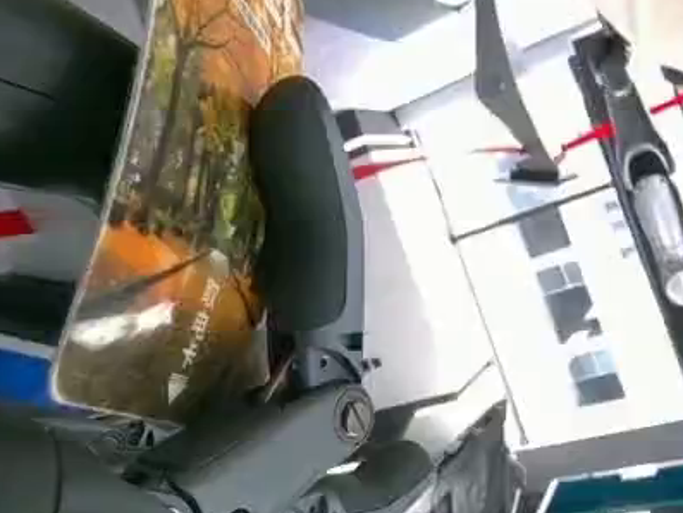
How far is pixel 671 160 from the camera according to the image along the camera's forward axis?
186.6 cm

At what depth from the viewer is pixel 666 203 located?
1.870 metres

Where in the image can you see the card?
(186, 173)

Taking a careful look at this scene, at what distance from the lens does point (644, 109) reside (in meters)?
1.902

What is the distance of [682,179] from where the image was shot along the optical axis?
1868 mm

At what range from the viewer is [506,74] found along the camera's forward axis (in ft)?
12.730
